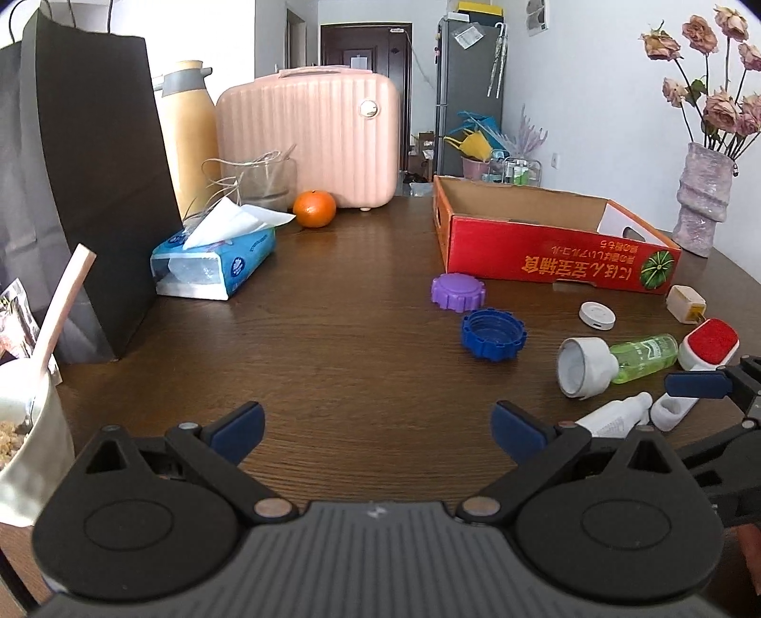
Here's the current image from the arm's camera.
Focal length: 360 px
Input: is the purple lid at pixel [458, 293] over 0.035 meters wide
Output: yes
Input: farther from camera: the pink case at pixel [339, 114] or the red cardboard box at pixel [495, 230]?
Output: the pink case
